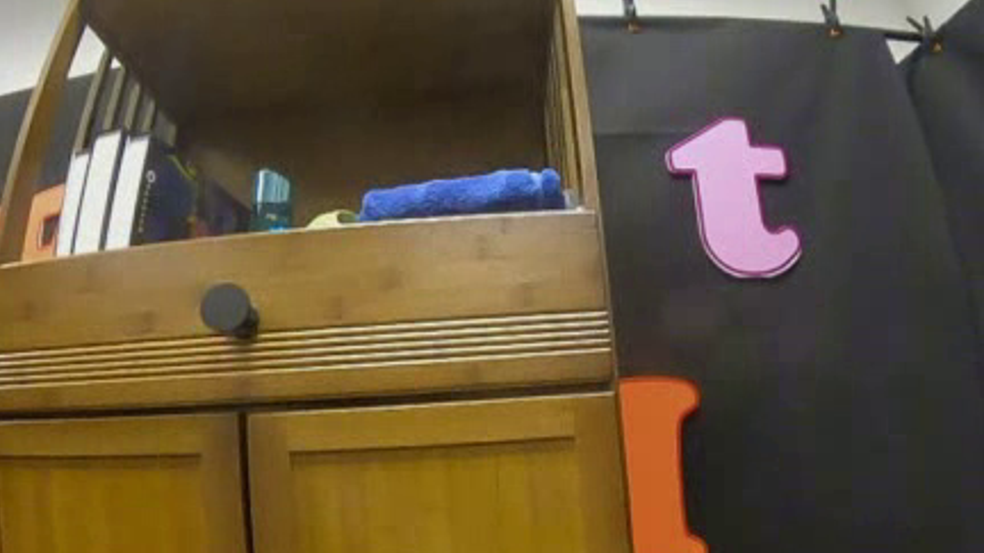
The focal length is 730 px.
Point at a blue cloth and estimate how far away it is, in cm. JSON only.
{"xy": [525, 187], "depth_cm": 61.4}
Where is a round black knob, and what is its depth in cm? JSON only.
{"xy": [231, 312], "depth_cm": 51.4}
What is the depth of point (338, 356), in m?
0.55
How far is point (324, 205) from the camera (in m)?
1.00
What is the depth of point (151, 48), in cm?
82.9
